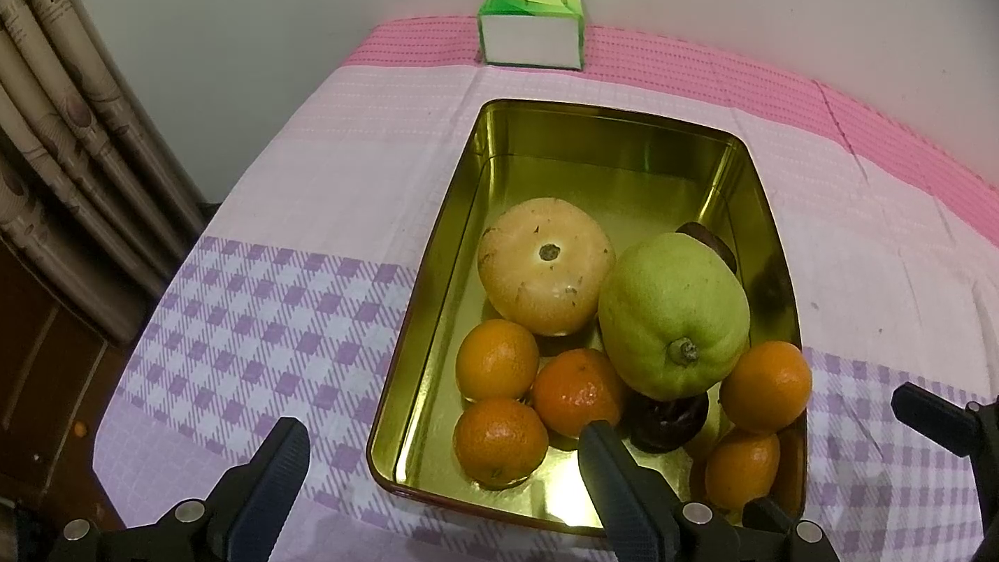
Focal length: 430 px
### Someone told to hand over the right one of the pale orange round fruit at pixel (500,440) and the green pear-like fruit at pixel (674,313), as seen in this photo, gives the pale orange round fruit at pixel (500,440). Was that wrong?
Yes.

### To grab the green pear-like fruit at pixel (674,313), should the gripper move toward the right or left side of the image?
Right.

